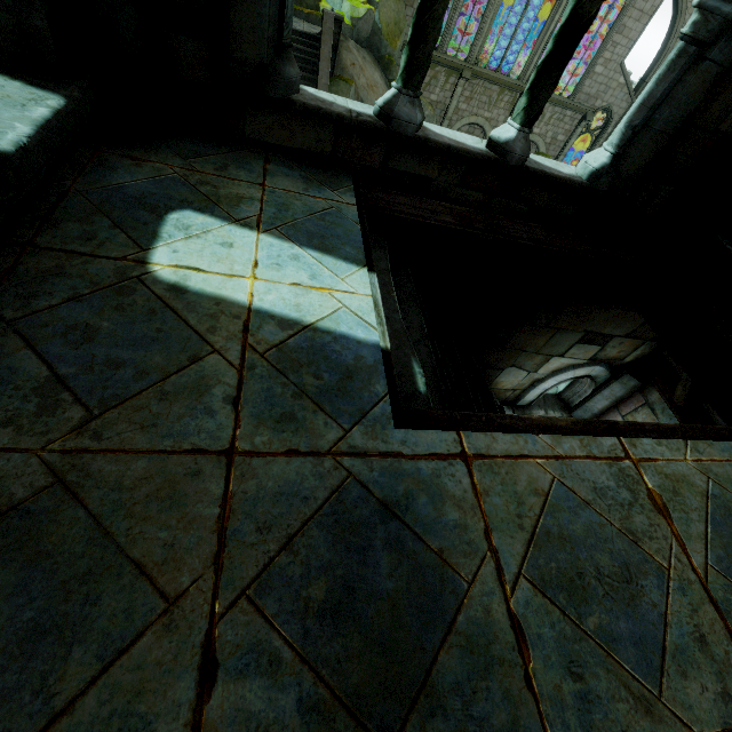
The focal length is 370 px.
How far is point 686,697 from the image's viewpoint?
4.00 feet

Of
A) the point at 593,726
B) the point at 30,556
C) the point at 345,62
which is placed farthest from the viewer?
the point at 345,62

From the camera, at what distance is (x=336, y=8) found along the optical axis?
754 inches

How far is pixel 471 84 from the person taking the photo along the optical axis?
25.6 metres

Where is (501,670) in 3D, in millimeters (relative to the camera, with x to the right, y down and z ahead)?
(414, 932, 1119)

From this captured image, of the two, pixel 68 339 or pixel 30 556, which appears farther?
pixel 68 339

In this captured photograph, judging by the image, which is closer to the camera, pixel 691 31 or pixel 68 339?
pixel 68 339

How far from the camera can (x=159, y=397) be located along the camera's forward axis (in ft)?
4.41

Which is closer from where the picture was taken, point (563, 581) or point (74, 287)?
point (563, 581)

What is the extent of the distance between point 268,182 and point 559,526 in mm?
2562

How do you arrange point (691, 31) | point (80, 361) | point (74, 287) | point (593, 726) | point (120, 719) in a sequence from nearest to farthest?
point (120, 719) → point (593, 726) → point (80, 361) → point (74, 287) → point (691, 31)

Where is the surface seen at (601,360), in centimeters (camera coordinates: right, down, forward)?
(347, -8, 541)

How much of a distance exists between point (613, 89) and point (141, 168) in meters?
37.1

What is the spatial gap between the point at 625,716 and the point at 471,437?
0.97 m

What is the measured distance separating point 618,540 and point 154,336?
2.08m

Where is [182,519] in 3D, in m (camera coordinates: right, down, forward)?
(-0.57, 0.47, 1.13)

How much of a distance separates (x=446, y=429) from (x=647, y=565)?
3.12 ft

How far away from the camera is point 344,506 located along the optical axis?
129 centimetres

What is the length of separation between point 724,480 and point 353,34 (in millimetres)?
25379

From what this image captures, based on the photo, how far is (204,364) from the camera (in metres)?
1.48

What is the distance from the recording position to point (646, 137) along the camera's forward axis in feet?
9.70

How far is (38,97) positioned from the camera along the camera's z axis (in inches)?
64.3

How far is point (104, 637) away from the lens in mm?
924
